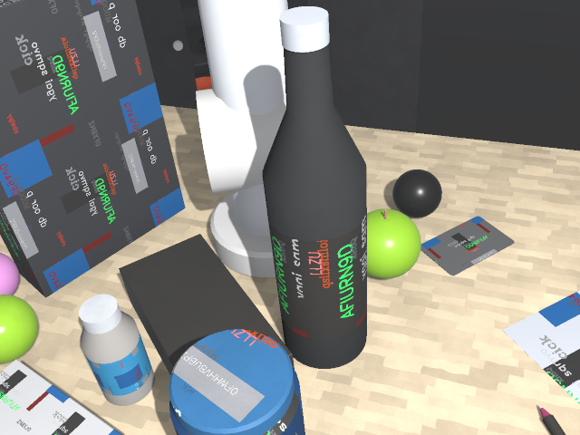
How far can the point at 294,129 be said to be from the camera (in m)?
0.411

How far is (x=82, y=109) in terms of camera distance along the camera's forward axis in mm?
578

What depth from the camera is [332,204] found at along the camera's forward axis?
0.425 meters

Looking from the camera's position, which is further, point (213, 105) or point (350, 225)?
point (213, 105)

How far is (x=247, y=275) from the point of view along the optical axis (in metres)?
0.636

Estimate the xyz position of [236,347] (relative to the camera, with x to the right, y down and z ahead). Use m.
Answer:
(-0.034, 0.084, 0.397)

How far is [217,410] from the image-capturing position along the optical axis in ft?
1.188

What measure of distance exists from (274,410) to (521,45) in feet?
7.811

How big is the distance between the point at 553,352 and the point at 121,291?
41.4 cm

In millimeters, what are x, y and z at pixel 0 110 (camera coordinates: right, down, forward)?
(-244, -91, 521)

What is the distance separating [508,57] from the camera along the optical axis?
7.701 feet

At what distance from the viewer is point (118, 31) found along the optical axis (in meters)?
0.573

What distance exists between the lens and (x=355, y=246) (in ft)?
1.518

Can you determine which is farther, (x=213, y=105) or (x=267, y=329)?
(x=213, y=105)

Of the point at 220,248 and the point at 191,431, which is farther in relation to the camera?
the point at 220,248

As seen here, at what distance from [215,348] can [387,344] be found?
209 millimetres

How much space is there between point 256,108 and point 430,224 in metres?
0.249
